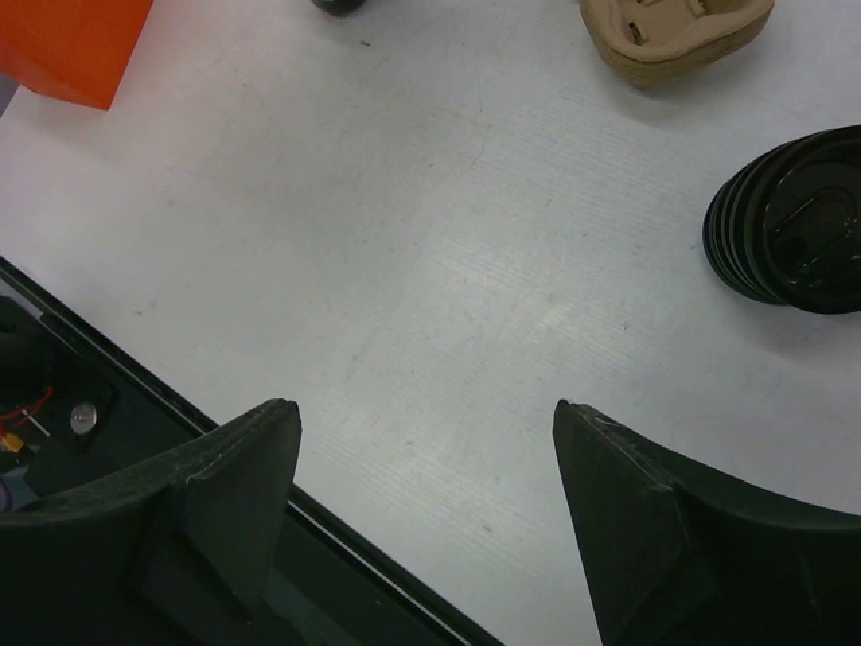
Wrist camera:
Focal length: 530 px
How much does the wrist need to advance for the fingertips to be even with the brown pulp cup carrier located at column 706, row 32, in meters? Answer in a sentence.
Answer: The approach-axis offset between the TCP and the brown pulp cup carrier located at column 706, row 32 is 0.248m.
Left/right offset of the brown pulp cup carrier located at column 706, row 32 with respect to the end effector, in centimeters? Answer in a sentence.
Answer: Measured sideways from the fingers, the position of the brown pulp cup carrier located at column 706, row 32 is 16.8cm to the right.
